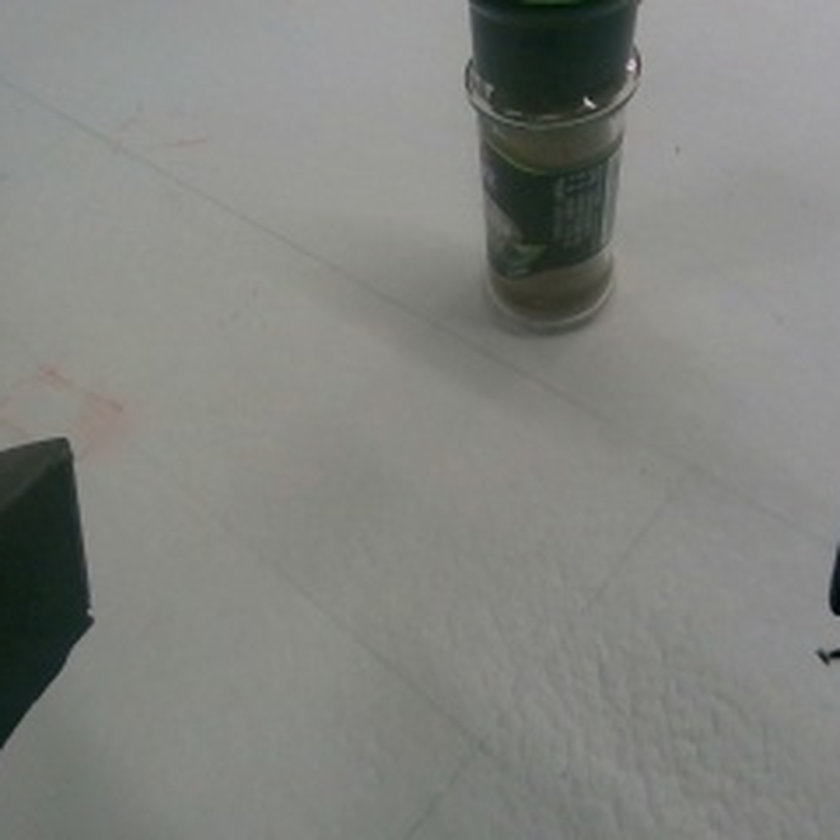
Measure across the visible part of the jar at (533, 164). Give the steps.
Actual size: about 3.5 cm
Edges: (481, 164), (617, 164)
Size in pixels = 617 - 481 = 136 px
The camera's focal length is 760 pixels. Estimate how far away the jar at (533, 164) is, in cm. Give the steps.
Distance = focal length * actual size / size in pixels = 760 * 3.5 / 136 = 19.6 cm
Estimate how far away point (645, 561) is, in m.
0.194
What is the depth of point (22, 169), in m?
0.336
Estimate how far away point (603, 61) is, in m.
0.169
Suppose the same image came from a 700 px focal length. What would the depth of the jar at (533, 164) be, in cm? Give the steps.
Distance = focal length * actual size / size in pixels = 700 * 3.5 / 136 = 18.0 cm
